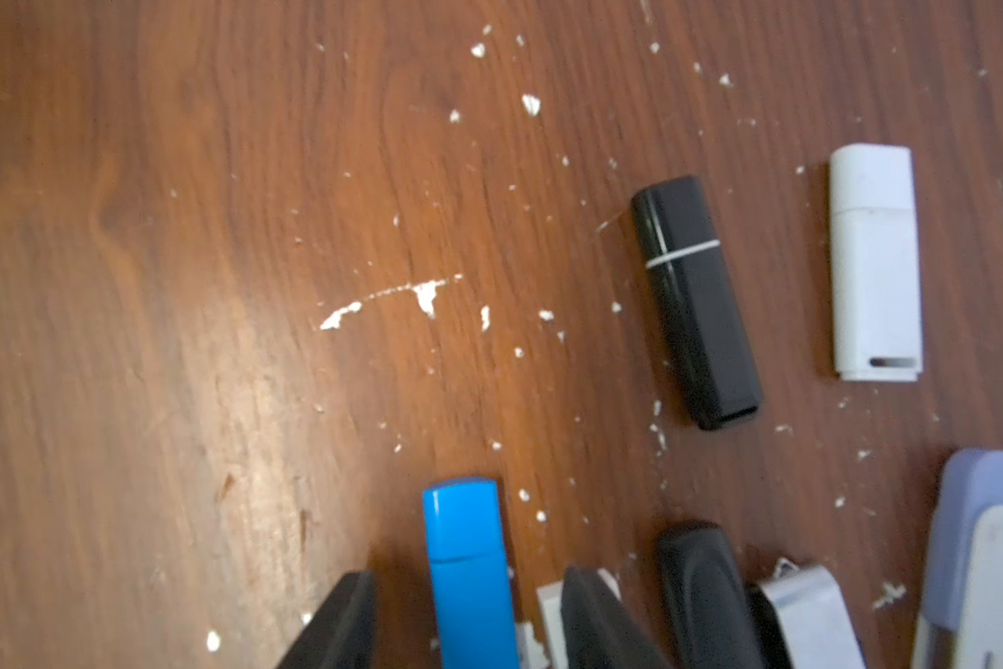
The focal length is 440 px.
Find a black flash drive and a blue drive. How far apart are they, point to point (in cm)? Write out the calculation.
Black flash drive: pixel (680, 241), depth ~ 10.9 cm
Blue drive: pixel (462, 505), depth ~ 10.3 cm
Difference across the image ~ 8.0 cm
Depth difference = 10.9 - 10.3 = 0.6 cm
Straight-line distance = sqrt(difference across the image**2 + depth difference**2) = sqrt(8.0**2 + 0.6**2) = 8.0 cm
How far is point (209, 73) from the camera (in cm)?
11.3
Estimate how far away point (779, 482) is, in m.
0.116
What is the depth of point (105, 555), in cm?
10.1
